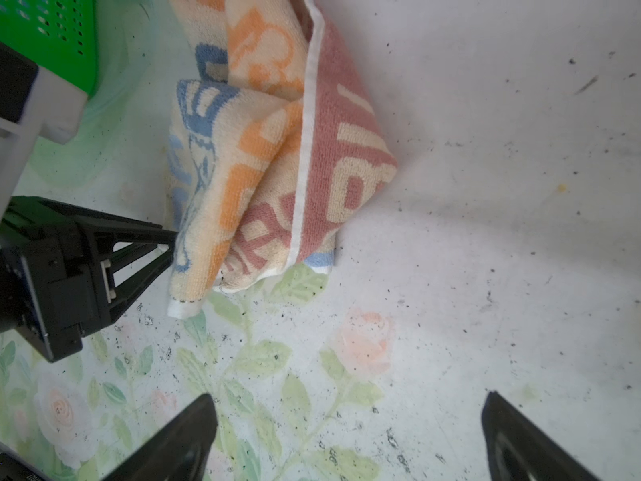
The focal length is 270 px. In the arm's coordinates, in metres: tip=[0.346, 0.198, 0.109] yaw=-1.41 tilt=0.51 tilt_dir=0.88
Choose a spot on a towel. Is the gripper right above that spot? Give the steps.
Towel: at (279, 154)
Spot straight below the gripper: (394, 319)
Error right in the picture ≈ -0.053 m
Error up in the picture ≈ 0.096 m
Picture right, in the arm's axes = (cos(yaw), sin(yaw)) = (cos(-1.41), sin(-1.41)) = (0.160, -0.987)
Picture up, in the arm's axes = (-sin(yaw), cos(yaw)) = (0.987, 0.160)
Move = error right · picture right + error up · picture up = -0.053 · (0.160, -0.987) + 0.096 · (0.987, 0.160) = (0.086, 0.068) m
Goal = tip + move = (0.346, 0.198) + (0.086, 0.068) = (0.432, 0.266) m
Distance to move = √(0.086² + 0.068²) = 0.110 m
Lined up (within 0.02 m)? 0.110 ≥ 0.02, so no
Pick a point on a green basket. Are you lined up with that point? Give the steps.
Green basket: at (47, 29)
Spot straight below the gripper: (394, 319)
Error right in the picture ≈ -0.263 m
Error up in the picture ≈ 0.205 m
Picture right, in the arm's axes = (cos(yaw), sin(yaw)) = (cos(-1.41), sin(-1.41)) = (0.160, -0.987)
Picture up, in the arm's axes = (-sin(yaw), cos(yaw)) = (0.987, 0.160)
Move = error right · picture right + error up · picture up = -0.263 · (0.160, -0.987) + 0.205 · (0.987, 0.160) = (0.160, 0.292) m
Goal = tip + move = (0.346, 0.198) + (0.160, 0.292) = (0.506, 0.490) m
Distance to move = √(0.160² + 0.292²) = 0.333 m
Lined up (within 0.02 m)? 0.333 ≥ 0.02, so no
